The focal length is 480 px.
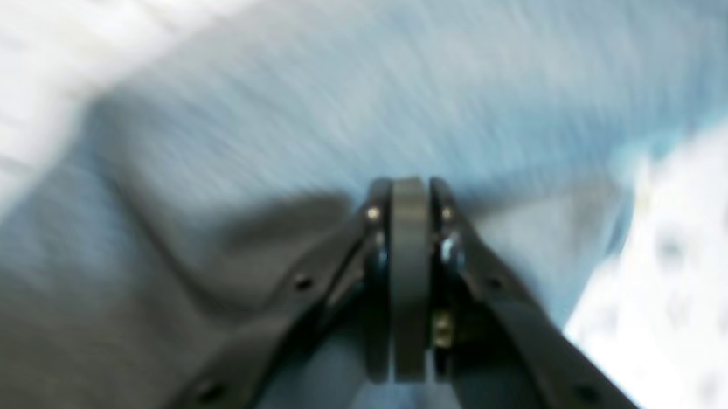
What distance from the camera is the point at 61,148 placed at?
0.174 meters

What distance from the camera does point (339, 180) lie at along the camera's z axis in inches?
6.37

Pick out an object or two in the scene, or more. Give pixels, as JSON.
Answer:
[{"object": "blurred t-shirt", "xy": [447, 50]}]

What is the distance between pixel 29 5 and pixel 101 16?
0.112 feet

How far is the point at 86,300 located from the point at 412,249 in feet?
0.362

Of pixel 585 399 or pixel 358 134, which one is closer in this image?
pixel 585 399

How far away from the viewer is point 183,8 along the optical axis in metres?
0.198

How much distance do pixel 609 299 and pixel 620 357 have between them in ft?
0.061

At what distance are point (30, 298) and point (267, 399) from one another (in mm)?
125

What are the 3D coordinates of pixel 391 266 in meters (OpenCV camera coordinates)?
(0.006, 0.013, 0.096)

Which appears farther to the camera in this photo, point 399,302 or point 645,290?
point 645,290

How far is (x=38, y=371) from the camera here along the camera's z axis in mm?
145

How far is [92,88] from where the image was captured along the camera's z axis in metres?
0.186

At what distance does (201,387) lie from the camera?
64 mm

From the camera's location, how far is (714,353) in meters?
0.138

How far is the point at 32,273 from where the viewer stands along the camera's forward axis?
0.506 ft

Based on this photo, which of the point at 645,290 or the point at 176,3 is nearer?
the point at 645,290

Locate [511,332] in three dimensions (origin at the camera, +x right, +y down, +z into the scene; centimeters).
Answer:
(2.3, 2.0, 7.0)
